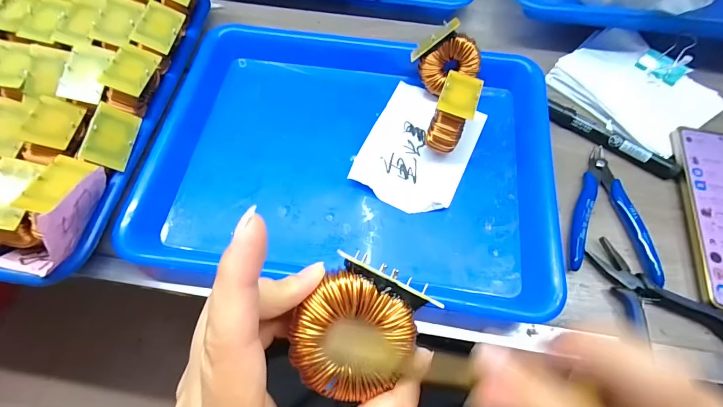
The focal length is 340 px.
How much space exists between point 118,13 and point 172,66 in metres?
0.058

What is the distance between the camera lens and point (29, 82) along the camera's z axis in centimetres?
27.4

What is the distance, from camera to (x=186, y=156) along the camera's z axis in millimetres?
306

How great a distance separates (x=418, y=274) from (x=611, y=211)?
177mm

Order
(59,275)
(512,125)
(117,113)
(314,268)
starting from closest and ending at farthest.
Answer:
(314,268) → (59,275) → (117,113) → (512,125)

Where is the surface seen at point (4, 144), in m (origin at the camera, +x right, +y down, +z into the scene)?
(-0.271, -0.045, 0.255)

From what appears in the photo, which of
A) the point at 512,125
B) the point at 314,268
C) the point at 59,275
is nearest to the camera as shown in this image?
the point at 314,268

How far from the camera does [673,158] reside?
0.305m

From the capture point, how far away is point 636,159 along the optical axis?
11.83 inches

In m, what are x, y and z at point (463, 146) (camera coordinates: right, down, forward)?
(0.096, -0.054, 0.316)

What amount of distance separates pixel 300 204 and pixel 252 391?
0.653 feet

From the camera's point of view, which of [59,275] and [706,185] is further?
[706,185]

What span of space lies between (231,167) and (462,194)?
20.9 cm

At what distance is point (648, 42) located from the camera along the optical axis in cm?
34.6

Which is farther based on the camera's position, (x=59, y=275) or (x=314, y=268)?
(x=59, y=275)

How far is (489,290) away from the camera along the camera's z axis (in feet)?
0.853

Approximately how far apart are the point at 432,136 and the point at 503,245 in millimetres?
108

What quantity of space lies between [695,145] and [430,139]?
237mm

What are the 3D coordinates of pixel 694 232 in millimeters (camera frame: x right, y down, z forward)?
(268, 23, 270)

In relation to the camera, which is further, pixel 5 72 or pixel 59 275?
pixel 5 72

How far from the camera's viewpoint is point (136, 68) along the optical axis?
282 millimetres

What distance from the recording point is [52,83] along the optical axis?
0.278 metres

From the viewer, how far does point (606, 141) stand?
12.10 inches
